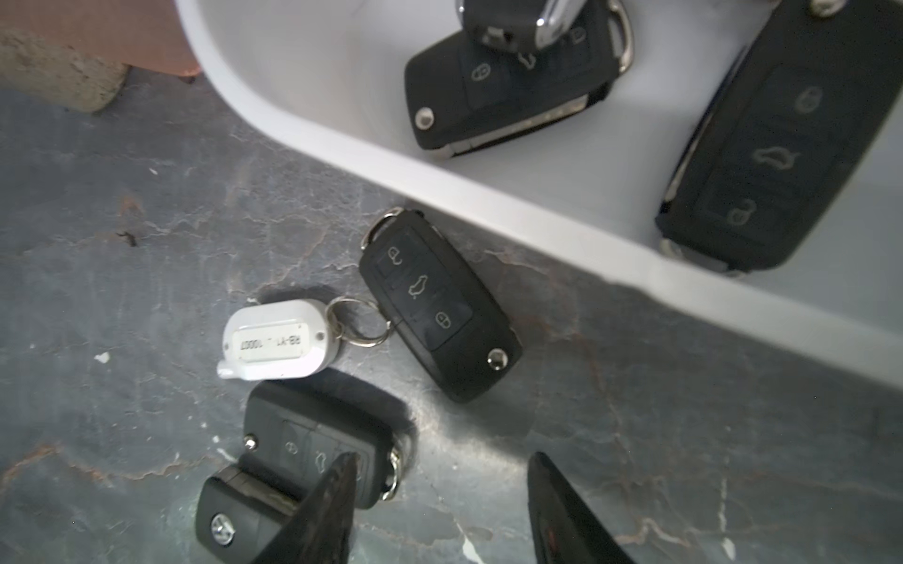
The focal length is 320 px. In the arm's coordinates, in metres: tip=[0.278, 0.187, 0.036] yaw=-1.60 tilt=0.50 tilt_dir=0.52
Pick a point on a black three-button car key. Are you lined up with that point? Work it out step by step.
Black three-button car key: at (484, 95)
Going straight down, the gripper lands at: (464, 419)
Gap right in the image ~ 0.009 m
Gap up in the image ~ 0.104 m
Image right, in the arm's axes = (cos(yaw), sin(yaw)) = (cos(-1.60), sin(-1.60)) = (-0.029, -1.000)
Image up, in the arm's axes = (-sin(yaw), cos(yaw)) = (1.000, -0.029)
Move = gap right * image right + gap up * image up = 0.009 * (-0.029, -1.000) + 0.104 * (1.000, -0.029) = (0.104, -0.012) m
New position = tip + move = (0.278, 0.187) + (0.104, -0.012) = (0.382, 0.175) m
Length of the move = sqrt(0.104**2 + (-0.012)**2) = 0.105 m
Lined up (within 0.02 m)? 0.105 >= 0.02, so no
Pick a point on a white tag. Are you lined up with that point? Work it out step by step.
White tag: at (277, 341)
Going straight down, the gripper lands at: (464, 419)
Gap right in the image ~ -0.076 m
Gap up in the image ~ 0.026 m
Image right, in the arm's axes = (cos(yaw), sin(yaw)) = (cos(-1.60), sin(-1.60)) = (-0.029, -1.000)
Image up, in the arm's axes = (-sin(yaw), cos(yaw)) = (1.000, -0.029)
Move = gap right * image right + gap up * image up = -0.076 * (-0.029, -1.000) + 0.026 * (1.000, -0.029) = (0.028, 0.075) m
New position = tip + move = (0.278, 0.187) + (0.028, 0.075) = (0.306, 0.262) m
Length of the move = sqrt(0.028**2 + 0.075**2) = 0.080 m
Lined up (within 0.02 m)? 0.080 >= 0.02, so no
